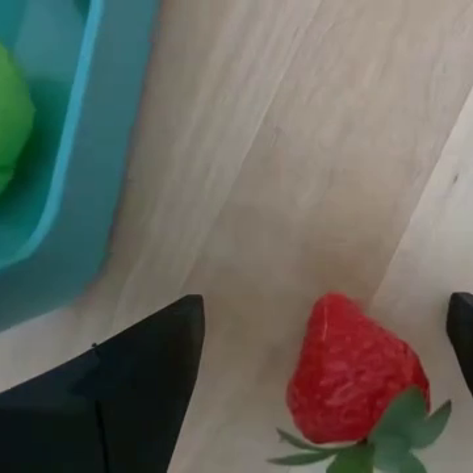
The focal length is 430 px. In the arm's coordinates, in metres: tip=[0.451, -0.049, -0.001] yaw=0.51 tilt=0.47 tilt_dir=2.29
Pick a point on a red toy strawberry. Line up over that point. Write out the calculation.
Red toy strawberry: pixel (358, 389)
Where the gripper would land: (327, 311)
Error right in the picture ≈ 0.007 m
Error up in the picture ≈ -0.014 m
Picture right, in the arm's axes = (cos(yaw), sin(yaw)) = (cos(0.51), sin(0.51)) = (0.873, 0.488)
Picture up, in the arm's axes = (-sin(yaw), cos(yaw)) = (-0.488, 0.873)
Move = error right × picture right + error up × picture up = 0.007 × (0.873, 0.488) + (-0.014) × (-0.488, 0.873) = (0.013, -0.009) m
New position = tip + move = (0.451, -0.049) + (0.013, -0.009) = (0.464, -0.058) m
Length of the move = √(0.013² + (-0.009)²) = 0.016 m
Lined up before moving (within 0.02 m)? 0.016 < 0.02, so yes
